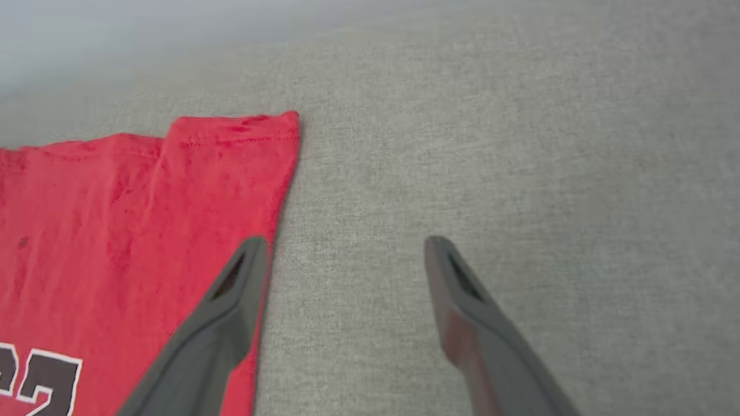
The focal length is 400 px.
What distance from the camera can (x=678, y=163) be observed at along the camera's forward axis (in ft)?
0.606

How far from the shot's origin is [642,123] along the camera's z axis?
0.195 meters

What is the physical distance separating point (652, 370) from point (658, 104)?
0.124 metres

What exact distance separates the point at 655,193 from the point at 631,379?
0.081m

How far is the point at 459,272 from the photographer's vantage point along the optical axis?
9.6 centimetres

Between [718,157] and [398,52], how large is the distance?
0.553 ft

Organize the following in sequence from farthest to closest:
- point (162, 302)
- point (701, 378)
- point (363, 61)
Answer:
point (363, 61), point (162, 302), point (701, 378)

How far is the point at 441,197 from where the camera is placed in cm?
19.8

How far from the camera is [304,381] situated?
176 mm

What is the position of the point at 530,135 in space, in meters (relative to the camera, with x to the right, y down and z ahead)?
(0.079, -0.036, 0.203)

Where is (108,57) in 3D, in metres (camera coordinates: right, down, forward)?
(-0.317, -0.183, 0.456)

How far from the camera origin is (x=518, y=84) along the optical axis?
218 mm

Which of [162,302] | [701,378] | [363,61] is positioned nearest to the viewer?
[701,378]

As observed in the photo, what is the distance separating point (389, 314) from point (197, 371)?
4.82 inches

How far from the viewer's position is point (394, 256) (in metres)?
0.190

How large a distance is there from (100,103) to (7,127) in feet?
0.337

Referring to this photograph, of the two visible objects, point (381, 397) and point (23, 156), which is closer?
point (381, 397)

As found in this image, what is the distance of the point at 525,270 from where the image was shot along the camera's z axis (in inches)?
6.99

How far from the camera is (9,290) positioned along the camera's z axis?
22.9 centimetres

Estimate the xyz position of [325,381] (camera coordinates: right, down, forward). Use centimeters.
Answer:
(-2.0, 7.9, 17.4)

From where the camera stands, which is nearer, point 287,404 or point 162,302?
point 287,404

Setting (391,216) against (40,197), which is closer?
(391,216)

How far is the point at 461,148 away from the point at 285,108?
11.0cm
